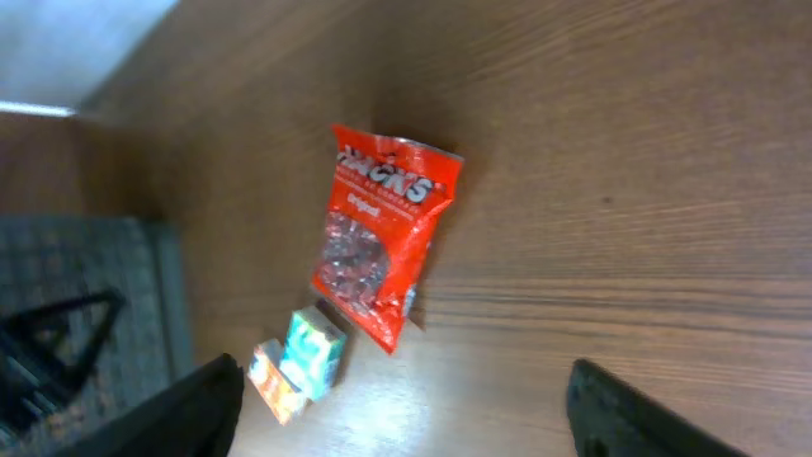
> Question for the scene: gripper goes 9 cm ahead in its facing direction — is the bag near 379,235 still beyond it? (Y/N)
Y.
> is it lined up with the bag near 379,235 within 5 cm or not
(Y/N)
N.
